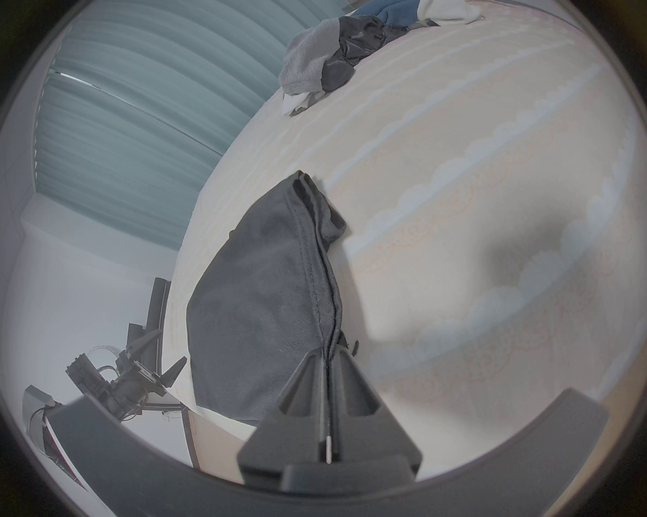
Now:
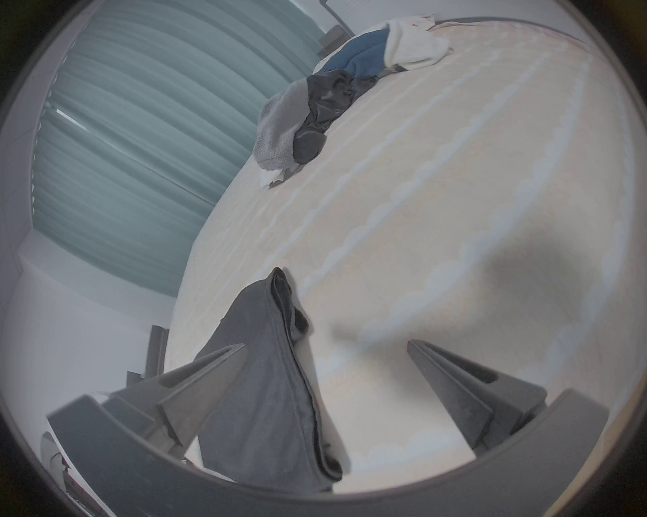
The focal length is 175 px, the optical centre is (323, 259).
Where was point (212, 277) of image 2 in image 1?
[222, 208]
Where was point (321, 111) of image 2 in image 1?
[351, 48]
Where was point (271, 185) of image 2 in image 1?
[293, 113]
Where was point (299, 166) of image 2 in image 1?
[326, 93]
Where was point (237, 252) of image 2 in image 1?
[252, 176]
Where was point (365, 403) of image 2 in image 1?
[410, 272]
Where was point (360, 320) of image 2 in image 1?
[399, 189]
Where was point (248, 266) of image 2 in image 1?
[266, 181]
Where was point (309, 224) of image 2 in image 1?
[339, 129]
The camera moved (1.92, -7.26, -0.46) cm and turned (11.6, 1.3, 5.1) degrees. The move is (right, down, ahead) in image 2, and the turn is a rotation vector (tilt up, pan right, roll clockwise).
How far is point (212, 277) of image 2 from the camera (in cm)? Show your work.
Same point in image 1: (222, 208)
Lens distortion: too large to triangulate
Depth ≈ 42.5 cm
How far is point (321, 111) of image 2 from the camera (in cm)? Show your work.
Same point in image 1: (351, 48)
Lens distortion: too large to triangulate
Depth ≈ 28.9 cm
